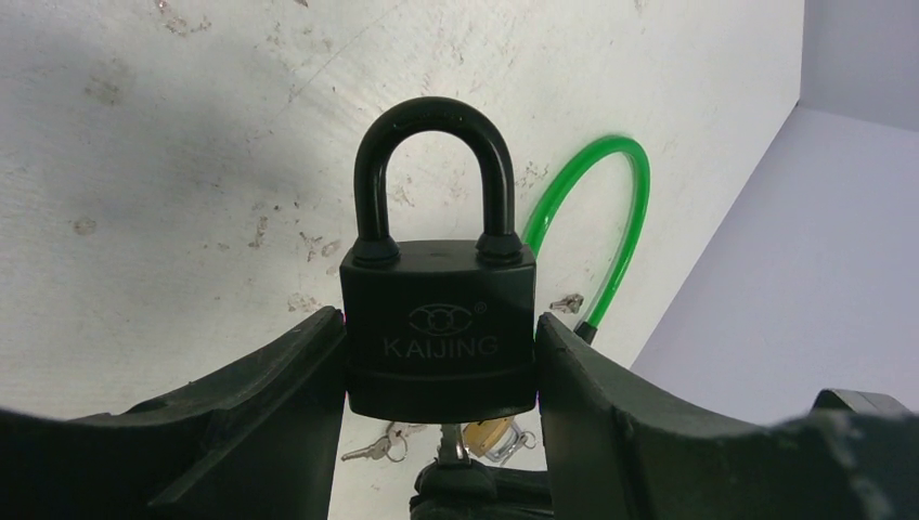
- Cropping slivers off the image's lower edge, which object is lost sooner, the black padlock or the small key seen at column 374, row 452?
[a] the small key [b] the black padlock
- a
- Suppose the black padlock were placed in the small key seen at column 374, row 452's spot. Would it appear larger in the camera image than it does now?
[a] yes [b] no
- b
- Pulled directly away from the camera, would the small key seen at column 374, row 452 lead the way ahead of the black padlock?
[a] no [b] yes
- b
